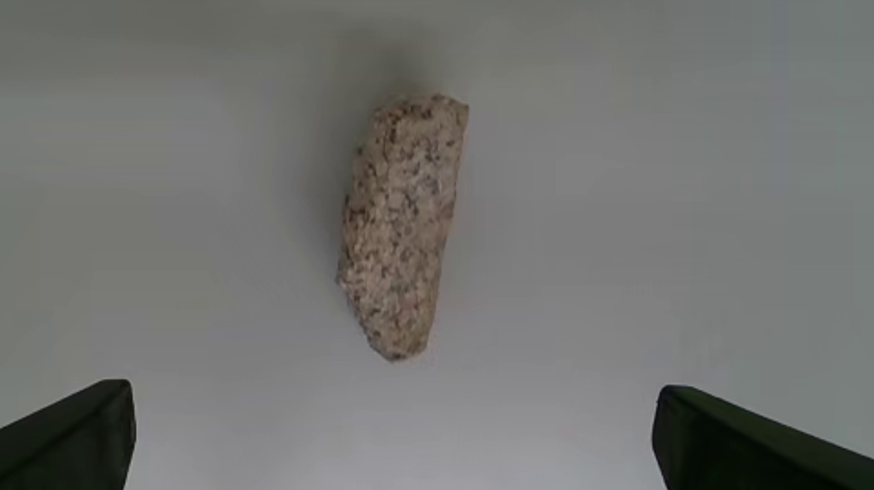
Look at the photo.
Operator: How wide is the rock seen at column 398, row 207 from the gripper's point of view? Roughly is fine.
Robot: Maybe 3 centimetres.
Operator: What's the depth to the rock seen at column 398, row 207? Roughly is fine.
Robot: 16 centimetres from the camera.
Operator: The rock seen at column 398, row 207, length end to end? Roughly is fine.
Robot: It's about 6 centimetres long.
